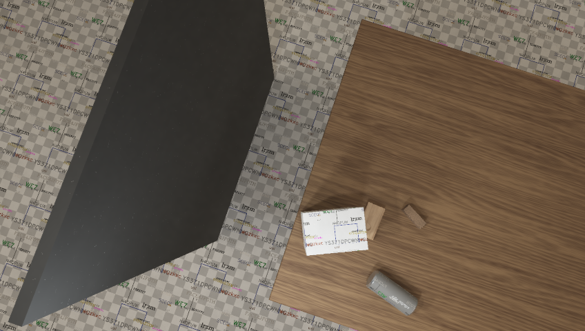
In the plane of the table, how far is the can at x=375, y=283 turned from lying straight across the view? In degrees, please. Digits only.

36

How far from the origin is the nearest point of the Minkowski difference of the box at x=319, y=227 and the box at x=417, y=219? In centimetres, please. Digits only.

14.0

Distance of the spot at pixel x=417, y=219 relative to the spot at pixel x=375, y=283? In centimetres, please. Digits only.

20.8

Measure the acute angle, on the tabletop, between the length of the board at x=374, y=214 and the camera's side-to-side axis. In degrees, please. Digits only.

67

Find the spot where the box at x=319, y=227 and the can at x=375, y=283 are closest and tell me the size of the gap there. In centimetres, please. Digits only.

9.2

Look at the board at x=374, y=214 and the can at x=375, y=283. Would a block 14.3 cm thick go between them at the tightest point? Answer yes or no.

no

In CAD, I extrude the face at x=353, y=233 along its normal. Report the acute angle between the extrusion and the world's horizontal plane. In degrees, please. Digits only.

90

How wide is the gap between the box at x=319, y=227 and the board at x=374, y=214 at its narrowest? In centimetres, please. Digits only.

0.6

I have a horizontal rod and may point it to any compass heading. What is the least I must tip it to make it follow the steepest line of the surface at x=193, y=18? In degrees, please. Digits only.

90

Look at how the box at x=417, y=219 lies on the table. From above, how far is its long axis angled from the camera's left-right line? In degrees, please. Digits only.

48

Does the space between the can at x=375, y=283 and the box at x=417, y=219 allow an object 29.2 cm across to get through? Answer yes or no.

no

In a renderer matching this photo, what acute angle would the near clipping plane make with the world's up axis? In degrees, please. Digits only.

84

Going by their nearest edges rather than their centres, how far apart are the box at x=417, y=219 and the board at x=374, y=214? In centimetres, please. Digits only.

4.6

